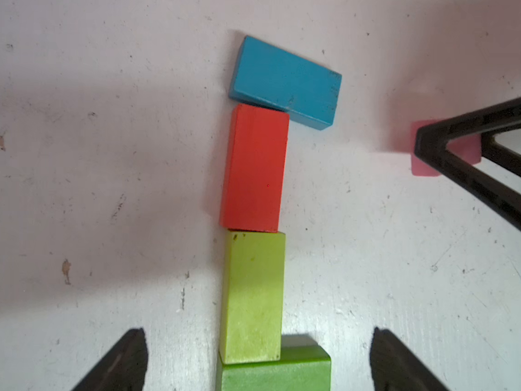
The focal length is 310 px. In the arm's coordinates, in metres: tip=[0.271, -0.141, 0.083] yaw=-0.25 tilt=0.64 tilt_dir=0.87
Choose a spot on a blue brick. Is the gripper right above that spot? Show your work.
Blue brick: at (284, 82)
Where the gripper would land: (218, 293)
Gap right in the image ≈ 0.033 m
Gap up in the image ≈ 0.101 m
Image right, in the arm's axes = (cos(yaw), sin(yaw)) = (cos(-0.25), sin(-0.25)) = (0.969, -0.247)
Image up, in the arm's axes = (-sin(yaw), cos(yaw)) = (0.247, 0.969)
Move = gap right × image right + gap up × image up = 0.033 × (0.969, -0.247) + 0.101 × (0.247, 0.969) = (0.057, 0.090) m
Target = tip + move = (0.271, -0.141) + (0.057, 0.090) = (0.328, -0.051) m
Distance to move = √(0.057² + 0.090²) = 0.107 m
Lined up (within 0.02 m)? 0.107 ≥ 0.02, so no
